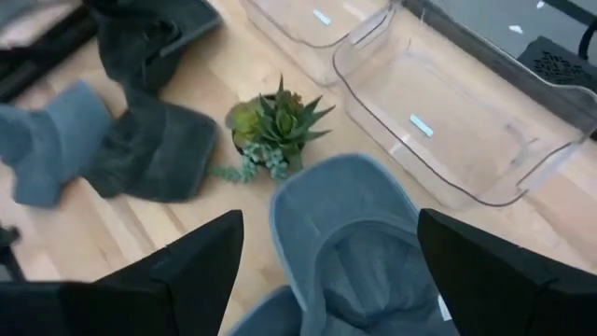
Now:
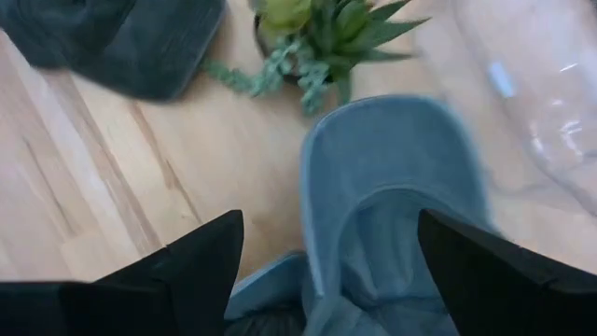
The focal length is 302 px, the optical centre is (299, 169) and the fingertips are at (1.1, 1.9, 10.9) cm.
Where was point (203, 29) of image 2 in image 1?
[203, 147]
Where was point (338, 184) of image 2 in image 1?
[305, 227]
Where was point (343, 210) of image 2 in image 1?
[316, 245]
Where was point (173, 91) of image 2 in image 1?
[189, 191]
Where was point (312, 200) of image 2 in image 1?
[282, 241]
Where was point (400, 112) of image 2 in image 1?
[339, 168]
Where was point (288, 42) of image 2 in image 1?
[253, 142]
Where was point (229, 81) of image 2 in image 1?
[227, 176]
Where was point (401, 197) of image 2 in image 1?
[362, 228]
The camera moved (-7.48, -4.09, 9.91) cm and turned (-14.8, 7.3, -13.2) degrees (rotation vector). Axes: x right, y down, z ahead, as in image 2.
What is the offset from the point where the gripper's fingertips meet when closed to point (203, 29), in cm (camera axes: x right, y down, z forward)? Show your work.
Match in image 1: (203, 147)
Lens distortion: small
With the camera's turn undone = (203, 147) rotated by (14.8, -7.3, 13.2) degrees = (169, 33)
Disparity in x = 169 − 203 = -34 px
Pixels from centre = 169 − 299 = -130 px
Depth = (focal length × move right − pixels from centre × move ahead) ÷ disparity = (302 × (-7.48) − (-130) × 9.91) ÷ (-34) = (-2258.96 − (-1288.3)) ÷ (-34) = -970.66 ÷ (-34) = 28.5 cm
Right of the camera ≈ -9.1 cm
Down from the camera ≈ -13.4 cm
From the fingertips = (right, down, depth) − fingertips = (-9.1, -13.4, 28.5) − (1.1, 1.9, 10.9) = (-10.2, -15.3, 17.6) cm
Between the fingers? no
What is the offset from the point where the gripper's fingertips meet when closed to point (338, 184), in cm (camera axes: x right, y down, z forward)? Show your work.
Match in image 1: (305, 227)
Lens distortion: small
With the camera's turn undone = (305, 227) rotated by (14.8, -7.3, 13.2) degrees = (262, 144)
Disparity in x = 262 − 338 = -76 px
Pixels from centre = 262 − 299 = -37 px
Depth = (focal length × move right − pixels from centre × move ahead) ÷ disparity = (302 × (-7.48) − (-37) × 9.91) ÷ (-76) = (-2258.96 − (-366.67)) ÷ (-76) = -1892.29 ÷ (-76) = 24.9 cm
Right of the camera = (x − centre x) × depth ÷ focal length = (338 − 299) × 24.9 ÷ 302 = 3.2 cm
Down from the camera = (y − centre y) × depth ÷ focal length = (184 − 169) × 24.9 ÷ 302 = 1.2 cm
From the fingertips = (right, down, depth) − fingertips = (3.2, 1.2, 24.9) − (1.1, 1.9, 10.9) = (2.1, -0.7, 14.0) cm
Between the fingers? no
